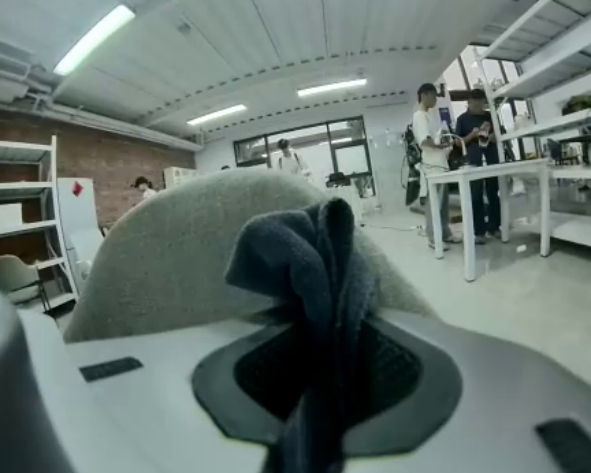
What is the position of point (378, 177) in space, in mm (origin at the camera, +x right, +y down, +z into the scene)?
(1879, -1343, 4313)

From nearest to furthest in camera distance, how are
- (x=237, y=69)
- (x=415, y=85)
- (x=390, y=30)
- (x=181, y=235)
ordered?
(x=181, y=235), (x=390, y=30), (x=237, y=69), (x=415, y=85)

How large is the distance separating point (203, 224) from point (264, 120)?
519.8 centimetres

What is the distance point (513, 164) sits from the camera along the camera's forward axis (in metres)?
0.857

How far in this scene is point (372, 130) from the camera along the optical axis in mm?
4134

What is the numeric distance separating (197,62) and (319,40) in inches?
69.27

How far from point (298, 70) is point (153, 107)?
2.821 meters

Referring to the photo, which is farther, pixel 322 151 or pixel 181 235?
pixel 322 151

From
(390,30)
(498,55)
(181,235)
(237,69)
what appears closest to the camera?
(181,235)

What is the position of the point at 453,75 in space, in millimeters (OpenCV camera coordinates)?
(4226, -4335, 3543)

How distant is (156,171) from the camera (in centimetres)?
406.3

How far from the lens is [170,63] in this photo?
2102mm

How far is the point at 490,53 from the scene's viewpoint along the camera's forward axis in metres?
0.900

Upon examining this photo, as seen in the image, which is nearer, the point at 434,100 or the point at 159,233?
the point at 159,233

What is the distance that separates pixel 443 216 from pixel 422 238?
1.708 ft

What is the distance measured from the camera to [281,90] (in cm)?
344.2

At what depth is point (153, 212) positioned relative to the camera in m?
0.189

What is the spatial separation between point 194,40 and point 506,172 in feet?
11.365

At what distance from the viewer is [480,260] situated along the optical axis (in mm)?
1302

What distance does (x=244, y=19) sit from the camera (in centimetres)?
159.0

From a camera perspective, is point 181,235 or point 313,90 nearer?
point 181,235

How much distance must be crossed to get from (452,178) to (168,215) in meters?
1.509

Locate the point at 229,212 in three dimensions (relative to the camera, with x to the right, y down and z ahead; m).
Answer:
(-0.053, -0.018, 0.163)
